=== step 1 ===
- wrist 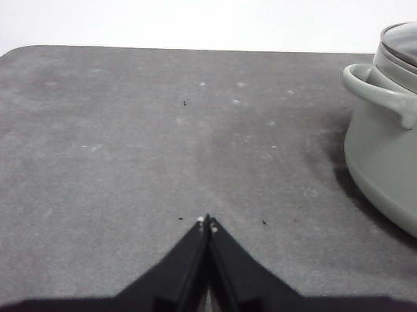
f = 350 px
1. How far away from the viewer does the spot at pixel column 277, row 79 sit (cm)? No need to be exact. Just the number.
61
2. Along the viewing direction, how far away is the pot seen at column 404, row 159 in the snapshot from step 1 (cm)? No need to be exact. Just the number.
27
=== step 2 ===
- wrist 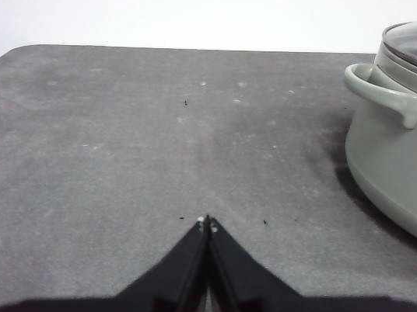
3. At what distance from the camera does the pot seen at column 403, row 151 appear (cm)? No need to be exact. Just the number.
27
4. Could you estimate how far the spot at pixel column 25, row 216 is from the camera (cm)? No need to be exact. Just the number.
31
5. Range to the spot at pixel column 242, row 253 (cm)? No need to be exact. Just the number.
10
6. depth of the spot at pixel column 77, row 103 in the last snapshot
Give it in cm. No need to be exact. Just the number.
50
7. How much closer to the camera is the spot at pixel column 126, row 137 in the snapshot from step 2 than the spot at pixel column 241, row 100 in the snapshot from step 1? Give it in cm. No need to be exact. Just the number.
11
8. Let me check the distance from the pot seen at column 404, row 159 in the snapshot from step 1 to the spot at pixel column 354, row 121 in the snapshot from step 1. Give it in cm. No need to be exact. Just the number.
8
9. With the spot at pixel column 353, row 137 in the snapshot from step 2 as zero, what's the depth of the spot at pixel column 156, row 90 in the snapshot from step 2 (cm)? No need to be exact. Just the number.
21
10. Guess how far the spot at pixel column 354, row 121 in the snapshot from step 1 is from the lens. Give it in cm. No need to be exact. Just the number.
34
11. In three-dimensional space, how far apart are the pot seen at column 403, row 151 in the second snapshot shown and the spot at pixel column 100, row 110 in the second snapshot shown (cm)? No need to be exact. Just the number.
37
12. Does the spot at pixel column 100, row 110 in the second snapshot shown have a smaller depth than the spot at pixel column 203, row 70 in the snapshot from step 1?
yes
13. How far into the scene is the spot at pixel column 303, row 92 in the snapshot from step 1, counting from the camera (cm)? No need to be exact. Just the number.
57
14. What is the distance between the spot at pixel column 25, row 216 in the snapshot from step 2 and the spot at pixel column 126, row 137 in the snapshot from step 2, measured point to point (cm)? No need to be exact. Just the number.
15
